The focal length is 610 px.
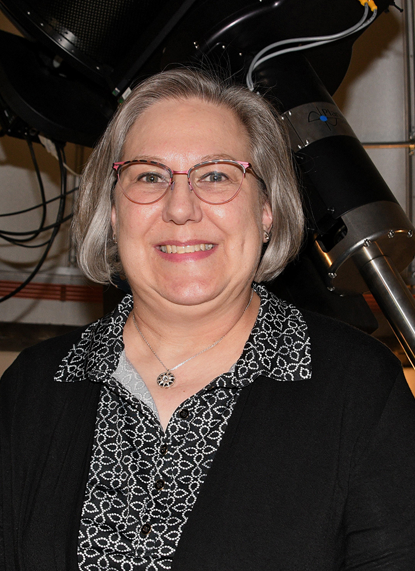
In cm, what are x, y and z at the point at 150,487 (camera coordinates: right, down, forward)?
(-9, 33, 99)

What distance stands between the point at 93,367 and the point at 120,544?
32 cm

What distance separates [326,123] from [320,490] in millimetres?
712

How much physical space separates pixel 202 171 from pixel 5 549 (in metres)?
0.76

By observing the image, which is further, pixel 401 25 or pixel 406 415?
pixel 401 25

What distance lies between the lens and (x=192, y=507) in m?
0.96

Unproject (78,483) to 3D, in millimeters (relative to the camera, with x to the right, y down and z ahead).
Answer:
(-220, 339, 1038)

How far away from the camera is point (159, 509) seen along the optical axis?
97cm

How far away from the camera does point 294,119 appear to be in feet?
4.11

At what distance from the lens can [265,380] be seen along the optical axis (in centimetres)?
107

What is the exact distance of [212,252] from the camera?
3.59ft

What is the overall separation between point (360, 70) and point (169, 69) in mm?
1876

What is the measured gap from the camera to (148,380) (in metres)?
1.16

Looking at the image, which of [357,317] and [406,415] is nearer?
[406,415]

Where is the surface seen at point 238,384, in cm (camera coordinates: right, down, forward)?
(5, 17, 104)

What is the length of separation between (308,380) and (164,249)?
35 centimetres

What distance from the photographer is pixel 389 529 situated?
90 cm

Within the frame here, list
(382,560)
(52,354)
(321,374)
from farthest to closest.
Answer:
(52,354)
(321,374)
(382,560)

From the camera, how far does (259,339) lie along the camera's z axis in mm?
1129

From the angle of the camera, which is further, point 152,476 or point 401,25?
point 401,25

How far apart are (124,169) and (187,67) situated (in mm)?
287

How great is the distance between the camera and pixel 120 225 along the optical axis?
1160 mm

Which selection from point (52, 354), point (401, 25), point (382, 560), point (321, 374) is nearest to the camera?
point (382, 560)
